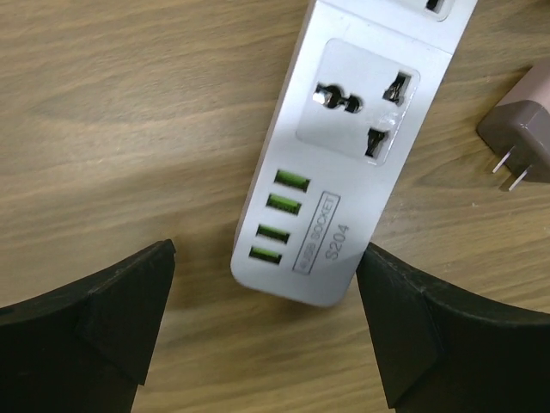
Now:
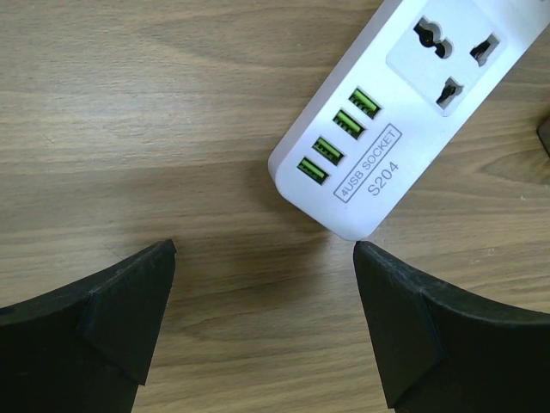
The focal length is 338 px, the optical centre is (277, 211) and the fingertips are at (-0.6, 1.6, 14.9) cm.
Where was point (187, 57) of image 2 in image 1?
[80, 126]
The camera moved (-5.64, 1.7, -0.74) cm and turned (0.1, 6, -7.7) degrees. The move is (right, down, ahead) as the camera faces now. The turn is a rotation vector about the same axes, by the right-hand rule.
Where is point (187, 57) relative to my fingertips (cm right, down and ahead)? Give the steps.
In image 1: (80, 126)
Lens distortion: small
With the camera's turn undone = (80, 126) rotated by (-0.1, -6, 7.7) degrees = (44, 91)
Disparity in x = 44 - 187 = -143 px
Pixels from centre = 44 - 277 = -233 px
Depth = (focal length · move right - pixels from centre · move ahead) / disparity = (338 · (-5.64) - (-233) · (-0.74)) / (-143) = (-1906.32 - 172.42) / (-143) = -2078.74 / (-143) = 14.5 cm
Right of the camera = (x - centre x) · depth / focal length = (187 - 277) · 14.5 / 338 = -3.9 cm
Down from the camera = (y - centre y) · depth / focal length = (57 - 211) · 14.5 / 338 = -6.6 cm
From the fingertips = (right, down, depth) - fingertips = (-3.9, -6.6, 14.5) - (-0.6, 1.6, 14.9) = (-3.3, -8.2, -0.4) cm
Between the fingers? no
